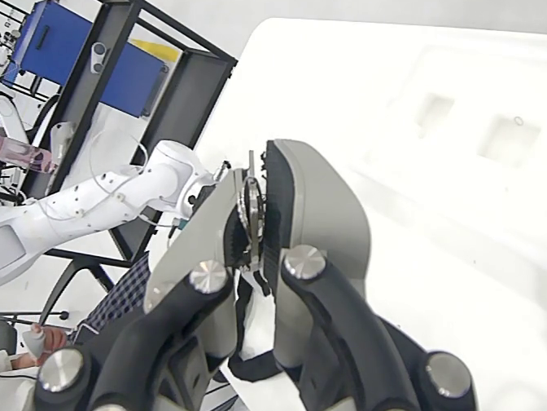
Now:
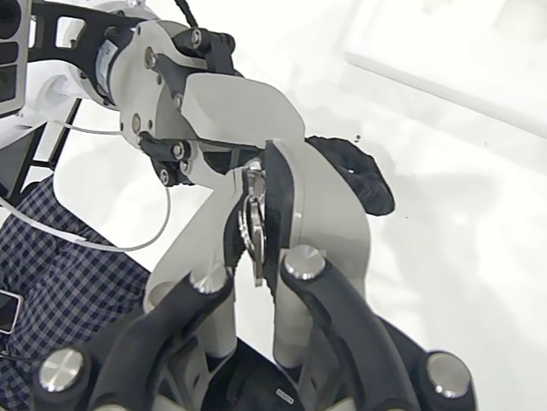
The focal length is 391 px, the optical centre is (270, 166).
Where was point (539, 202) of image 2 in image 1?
[521, 328]
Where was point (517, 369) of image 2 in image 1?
out of view
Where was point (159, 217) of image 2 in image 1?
hidden
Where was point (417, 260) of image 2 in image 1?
hidden
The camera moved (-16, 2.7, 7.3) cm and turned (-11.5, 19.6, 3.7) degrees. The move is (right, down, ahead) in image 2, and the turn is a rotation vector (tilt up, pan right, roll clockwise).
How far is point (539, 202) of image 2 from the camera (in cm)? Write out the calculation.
Same point in image 1: (521, 328)
Lens distortion: too large to triangulate
Depth by eye ≈ 38.1 cm
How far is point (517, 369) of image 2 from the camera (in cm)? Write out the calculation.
Same point in image 1: out of view, so can't triangulate
Depth by eye ≈ 37.3 cm
